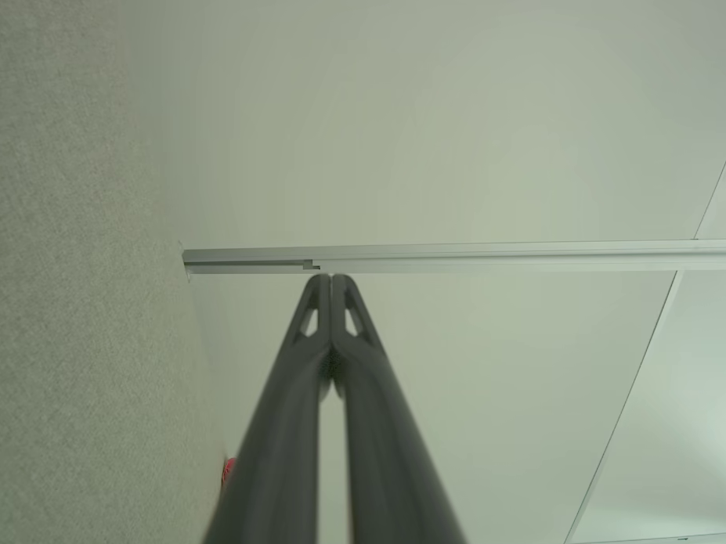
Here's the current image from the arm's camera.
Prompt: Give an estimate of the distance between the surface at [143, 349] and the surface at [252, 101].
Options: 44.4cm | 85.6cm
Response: 44.4cm

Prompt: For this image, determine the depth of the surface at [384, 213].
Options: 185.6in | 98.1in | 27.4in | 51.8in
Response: 27.4in

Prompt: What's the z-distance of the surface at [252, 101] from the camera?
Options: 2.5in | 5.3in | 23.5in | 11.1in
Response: 23.5in

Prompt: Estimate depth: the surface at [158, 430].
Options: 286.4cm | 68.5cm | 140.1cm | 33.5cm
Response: 33.5cm

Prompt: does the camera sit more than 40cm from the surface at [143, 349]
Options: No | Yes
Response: No

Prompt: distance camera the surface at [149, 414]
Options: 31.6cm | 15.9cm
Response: 31.6cm

